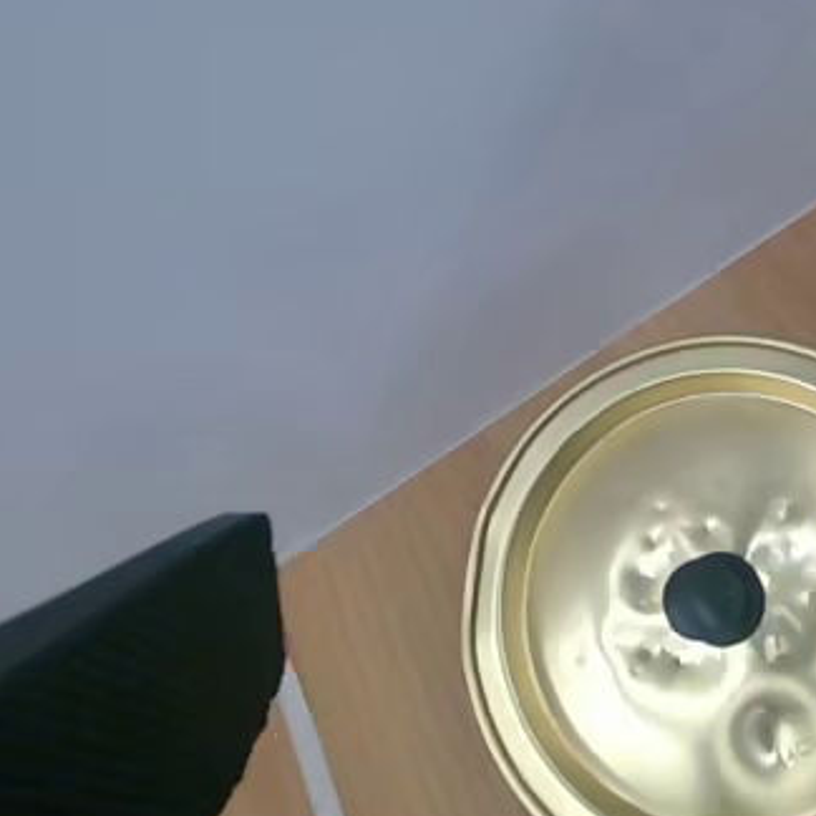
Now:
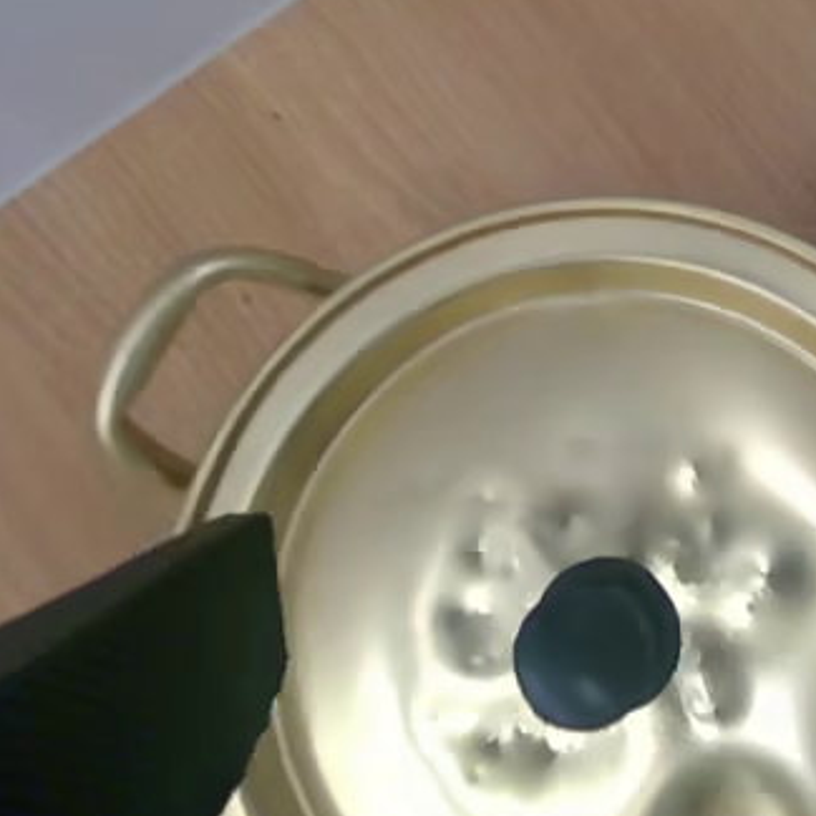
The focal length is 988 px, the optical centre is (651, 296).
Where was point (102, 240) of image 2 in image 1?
hidden
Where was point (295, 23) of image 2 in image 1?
[662, 324]
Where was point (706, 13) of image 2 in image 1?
out of view
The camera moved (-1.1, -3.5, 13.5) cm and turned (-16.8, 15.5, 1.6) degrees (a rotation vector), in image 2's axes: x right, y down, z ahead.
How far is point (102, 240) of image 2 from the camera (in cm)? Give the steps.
Same point in image 1: hidden, so can't triangulate
Depth ≈ 28.5 cm
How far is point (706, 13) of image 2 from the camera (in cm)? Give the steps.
Same point in image 1: out of view, so can't triangulate
Depth ≈ 28.5 cm
